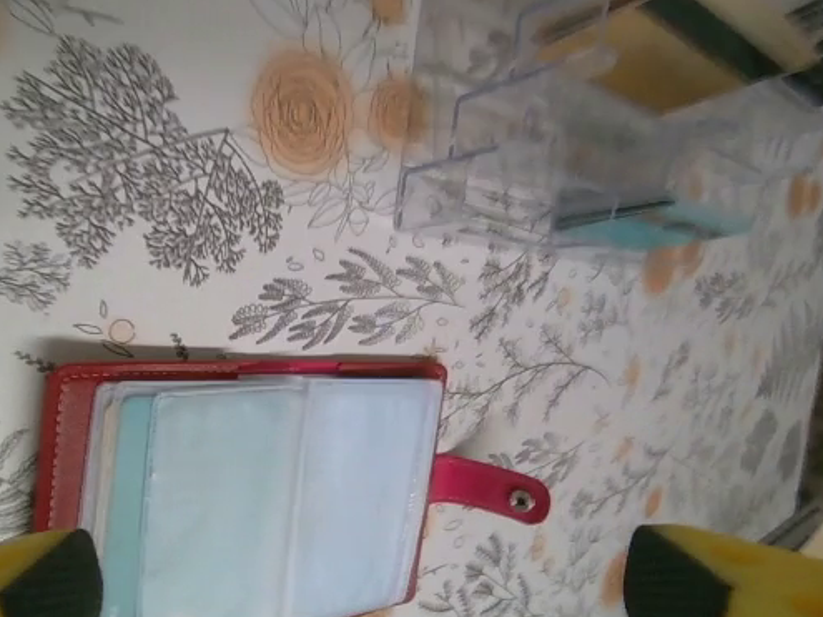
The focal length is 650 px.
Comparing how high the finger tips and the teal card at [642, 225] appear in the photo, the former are lower.
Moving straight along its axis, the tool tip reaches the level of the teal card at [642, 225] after 210 mm.
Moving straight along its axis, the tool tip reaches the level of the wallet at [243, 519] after 91 mm.
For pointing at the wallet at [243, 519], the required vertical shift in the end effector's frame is down.
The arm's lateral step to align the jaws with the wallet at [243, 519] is 36 mm to the left.
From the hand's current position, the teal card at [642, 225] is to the right.
